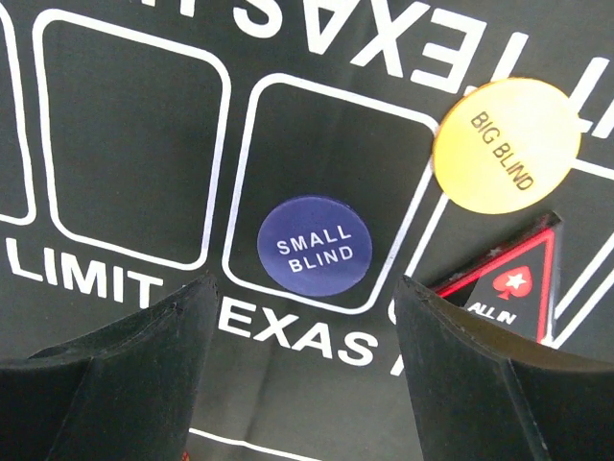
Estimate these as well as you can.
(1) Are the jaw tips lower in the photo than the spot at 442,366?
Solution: No.
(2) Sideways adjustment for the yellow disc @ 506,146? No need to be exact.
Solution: It comes to 3 in right.
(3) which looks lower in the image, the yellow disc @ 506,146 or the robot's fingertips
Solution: The robot's fingertips are lower in the image.
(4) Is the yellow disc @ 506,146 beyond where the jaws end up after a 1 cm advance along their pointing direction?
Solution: Yes
